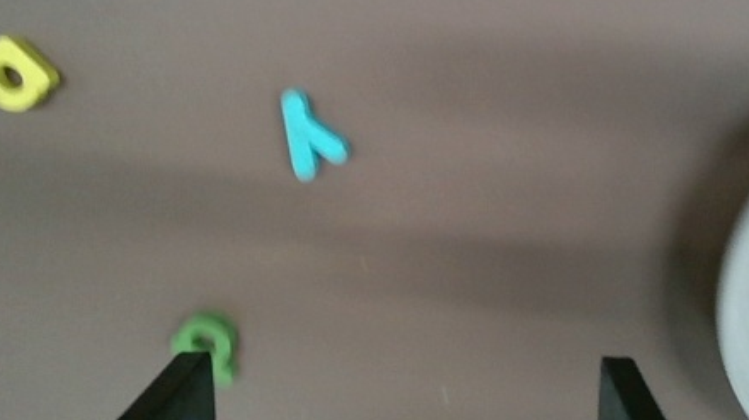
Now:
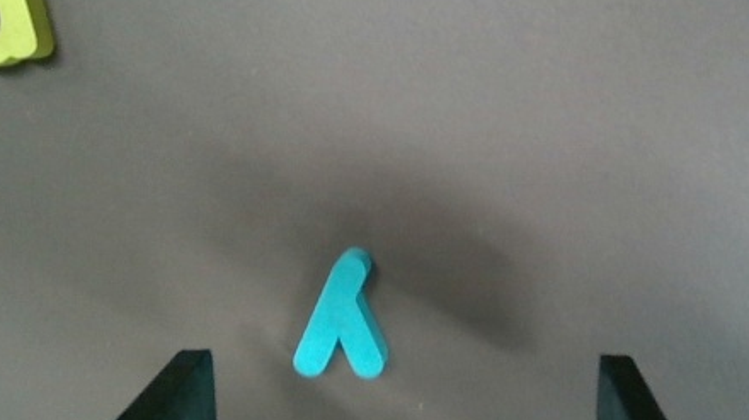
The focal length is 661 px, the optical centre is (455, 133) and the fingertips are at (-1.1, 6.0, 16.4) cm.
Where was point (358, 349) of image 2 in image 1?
[325, 146]
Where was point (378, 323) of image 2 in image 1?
[330, 125]
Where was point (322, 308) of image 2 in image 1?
[290, 130]
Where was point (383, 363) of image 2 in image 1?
[346, 149]
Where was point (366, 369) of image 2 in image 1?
[337, 157]
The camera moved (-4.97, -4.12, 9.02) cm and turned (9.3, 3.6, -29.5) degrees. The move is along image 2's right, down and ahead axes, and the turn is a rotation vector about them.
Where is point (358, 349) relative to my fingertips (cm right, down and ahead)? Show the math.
Match in image 1: (325, 146)
Lens distortion: small
With the camera's turn undone = (325, 146) rotated by (-9.3, -3.6, 29.5) degrees = (265, 172)
Shift in y = 172 - 349 = -177 px
Pixels from centre = 172 - 133 = 39 px
Depth = (focal length · move down - pixels from centre · move ahead) / shift = (661 · (-4.12) - 39 · 9.02) / (-177) = (-2723.32 - 351.78) / (-177) = -3075.1 / (-177) = 17.4 cm
Right of the camera = (x - centre x) · depth / focal length = (358 - 455) · 17.4 / 661 = -2.6 cm
Down from the camera = (y - centre y) · depth / focal length = (349 - 133) · 17.4 / 661 = 5.7 cm
From the fingertips = (right, down, depth) - fingertips = (-2.6, 5.7, 17.4) - (-1.1, 6.0, 16.4) = (-1.5, -0.3, 1.0) cm
Between the fingers? maybe
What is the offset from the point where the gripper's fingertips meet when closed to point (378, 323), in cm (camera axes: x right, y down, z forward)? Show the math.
Match in image 1: (330, 125)
Lens distortion: small
With the camera's turn undone = (330, 125) rotated by (-9.3, -3.6, 29.5) degrees = (281, 156)
Shift in y = 156 - 323 = -167 px
Pixels from centre = 156 - 133 = 23 px
Depth = (focal length · move down - pixels from centre · move ahead) / shift = (661 · (-4.12) - 23 · 9.02) / (-167) = (-2723.32 - 207.46) / (-167) = -2930.78 / (-167) = 17.5 cm
Right of the camera = (x - centre x) · depth / focal length = (378 - 455) · 17.5 / 661 = -2.0 cm
Down from the camera = (y - centre y) · depth / focal length = (323 - 133) · 17.5 / 661 = 5.0 cm
From the fingertips = (right, down, depth) - fingertips = (-2.0, 5.0, 17.5) - (-1.1, 6.0, 16.4) = (-0.9, -1.0, 1.1) cm
Between the fingers? maybe
